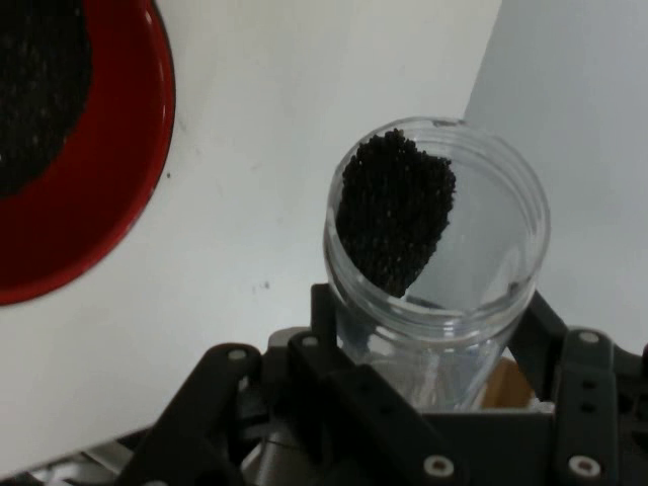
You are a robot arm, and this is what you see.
Operator: Which has the lower depth value, the surface at (237, 330) or the surface at (68, 246)?
Robot: The surface at (68, 246)
Operator: The surface at (125, 245) closer than the surface at (485, 88)? Answer yes or no.
Robot: Yes
Operator: Distance of the surface at (212, 16) from the lens?
Robot: 39.4 centimeters
Operator: How far is the surface at (98, 384) from me, looking through this camera?
Robot: 40.7 centimeters
Operator: Is the camera more than 92 centimeters away from the surface at (207, 306)? Answer yes or no.
Robot: No
Operator: In the actual world, the surface at (98, 384) is how far from the surface at (207, 306)?
Robot: 10.4 centimeters
